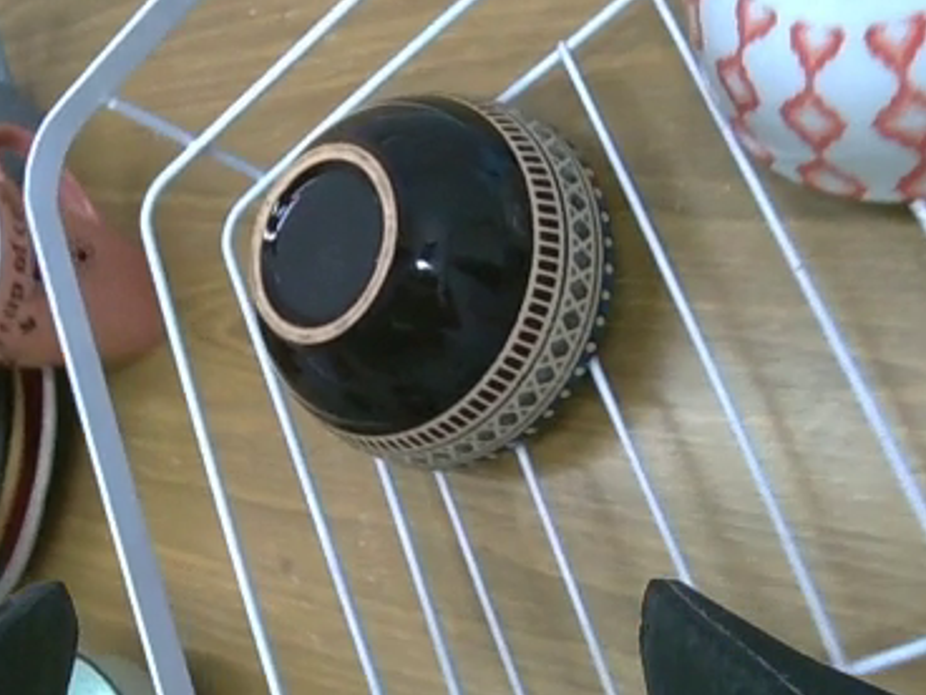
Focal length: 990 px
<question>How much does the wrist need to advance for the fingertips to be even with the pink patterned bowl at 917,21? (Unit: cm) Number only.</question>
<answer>10.6</answer>
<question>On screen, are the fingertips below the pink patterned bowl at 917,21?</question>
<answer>yes</answer>
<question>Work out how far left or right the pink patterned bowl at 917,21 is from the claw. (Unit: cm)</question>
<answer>10.7 to the right</answer>
